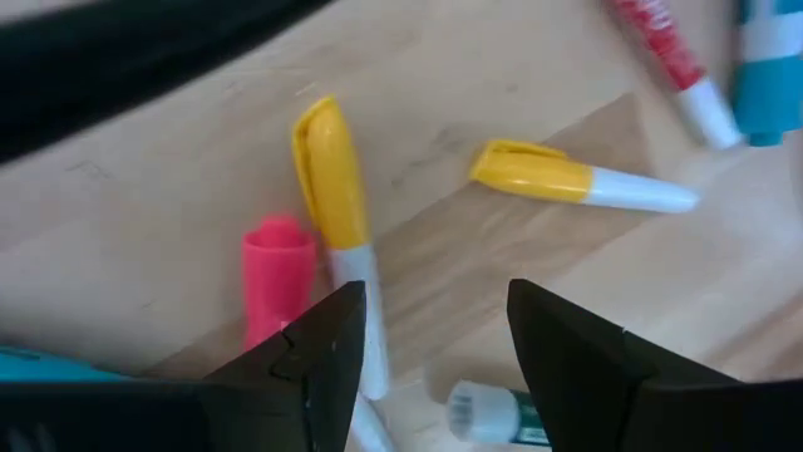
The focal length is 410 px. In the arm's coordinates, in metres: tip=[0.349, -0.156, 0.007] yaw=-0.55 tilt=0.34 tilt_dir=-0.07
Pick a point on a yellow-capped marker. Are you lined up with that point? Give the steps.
Yellow-capped marker: at (531, 170)
Where the gripper would land: (418, 280)
Error right in the image ≈ 0.031 m
Error up in the image ≈ 0.034 m
Image right, in the arm's axes = (cos(yaw), sin(yaw)) = (cos(-0.55), sin(-0.55)) = (0.853, -0.523)
Image up, in the arm's axes = (-sin(yaw), cos(yaw)) = (0.523, 0.853)
Move = error right × image right + error up × image up = 0.031 × (0.853, -0.523) + 0.034 × (0.523, 0.853) = (0.044, 0.013) m
New position = tip + move = (0.349, -0.156) + (0.044, 0.013) = (0.393, -0.143) m
Length of the move = √(0.044² + 0.013²) = 0.046 m
Lined up (within 0.02 m)? 0.046 ≥ 0.02, so no
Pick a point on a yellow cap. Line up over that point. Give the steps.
Yellow cap: at (324, 155)
Where the gripper would land: (418, 280)
Error right in the image ≈ -0.028 m
Error up in the image ≈ 0.039 m
Image right, in the arm's axes = (cos(yaw), sin(yaw)) = (cos(-0.55), sin(-0.55)) = (0.853, -0.523)
Image up, in the arm's axes = (-sin(yaw), cos(yaw)) = (0.523, 0.853)
Move = error right × image right + error up × image up = -0.028 × (0.853, -0.523) + 0.039 × (0.523, 0.853) = (-0.003, 0.048) m
New position = tip + move = (0.349, -0.156) + (-0.003, 0.048) = (0.346, -0.108) m
Length of the move = √((-0.003)² + 0.048²) = 0.048 m
Lined up to begin with (within 0.02 m)? 0.048 ≥ 0.02, so no
